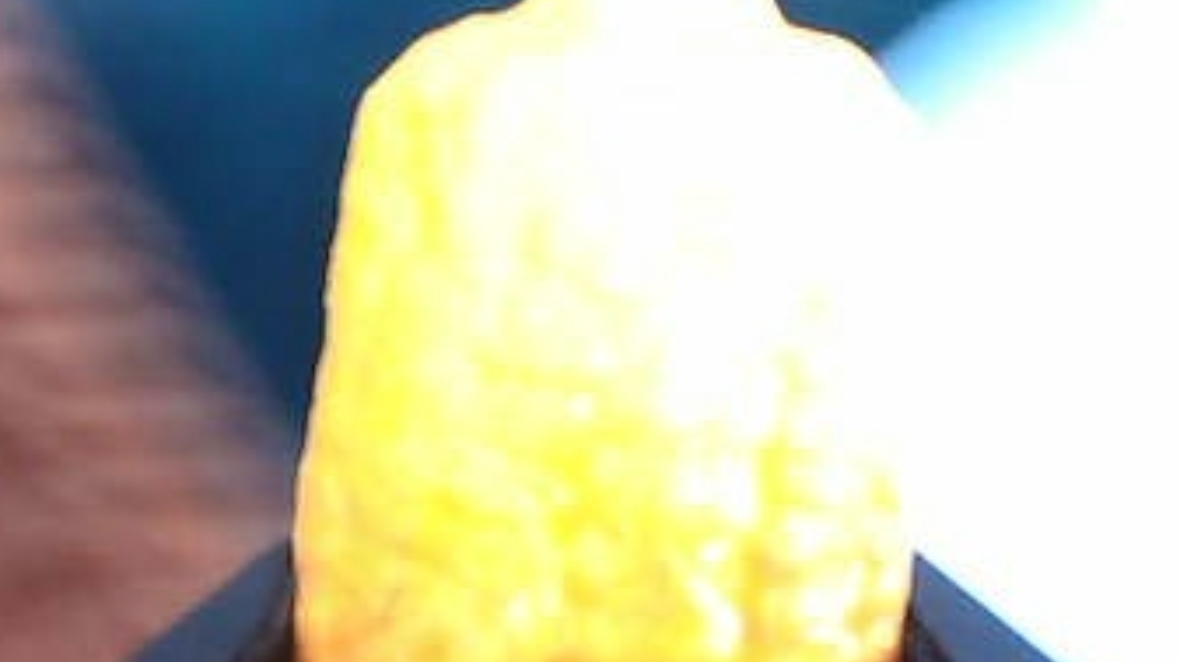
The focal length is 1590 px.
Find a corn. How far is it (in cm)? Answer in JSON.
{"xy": [600, 513], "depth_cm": 8.4}
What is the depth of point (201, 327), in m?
0.29
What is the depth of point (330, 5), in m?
0.32
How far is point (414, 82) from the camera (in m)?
0.10
